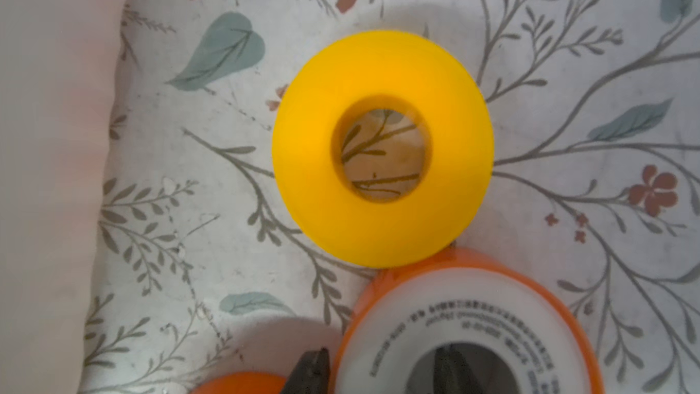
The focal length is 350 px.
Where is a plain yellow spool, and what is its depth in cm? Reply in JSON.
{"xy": [389, 70], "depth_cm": 9.0}
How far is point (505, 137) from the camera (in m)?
0.116
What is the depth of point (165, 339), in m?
0.116
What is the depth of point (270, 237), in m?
0.116
